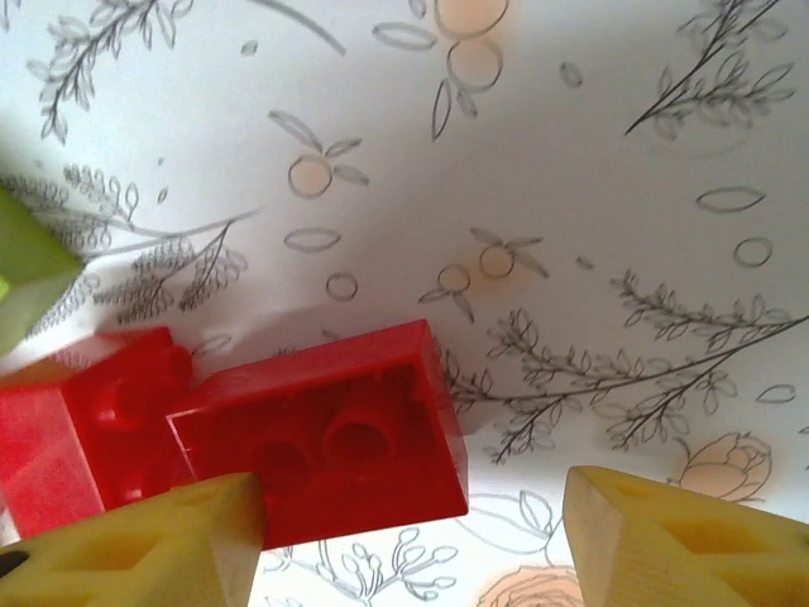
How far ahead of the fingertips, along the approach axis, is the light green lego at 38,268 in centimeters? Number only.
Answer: 2.2
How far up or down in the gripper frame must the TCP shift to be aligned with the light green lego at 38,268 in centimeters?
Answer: up by 3.7
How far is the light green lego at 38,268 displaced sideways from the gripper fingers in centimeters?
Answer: left by 7.4
